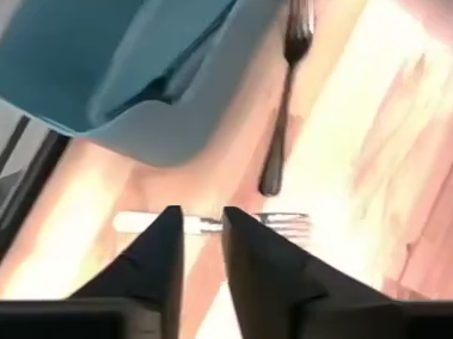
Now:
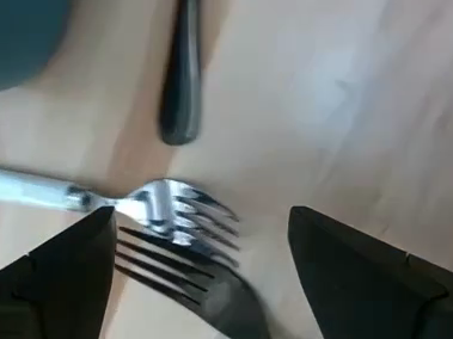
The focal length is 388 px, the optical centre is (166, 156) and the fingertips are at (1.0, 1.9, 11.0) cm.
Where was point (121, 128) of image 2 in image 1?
[235, 189]
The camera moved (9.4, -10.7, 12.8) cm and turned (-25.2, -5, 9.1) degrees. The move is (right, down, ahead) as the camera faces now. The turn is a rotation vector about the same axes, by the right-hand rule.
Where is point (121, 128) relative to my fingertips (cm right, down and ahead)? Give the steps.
Match in image 1: (235, 189)
Lens distortion: small
Corrected for the turn = (235, 189) rotated by (25.2, 5, -9.1) degrees = (267, -4)
Parallax in x = 267 - 121 = 146 px
Pixels from centre = 267 - 166 = 101 px
Depth = (focal length × move right - pixels from centre × move ahead) / parallax = (388 × 9.4 - 101 × 12.8) / 146 = (3647.2 - 1292.8) / 146 = 2354.4 / 146 = 16.1 cm
Right of the camera = (x - centre x) × depth / focal length = (121 - 166) × 16.1 / 388 = -1.9 cm
Down from the camera = (y - centre y) × depth / focal length = (128 - 156) × 16.1 / 388 = -1.2 cm
From the fingertips = (right, down, depth) - fingertips = (-1.9, -1.2, 16.1) - (1.0, 1.9, 11.0) = (-2.9, -3.1, 5.1) cm
Between the fingers? no
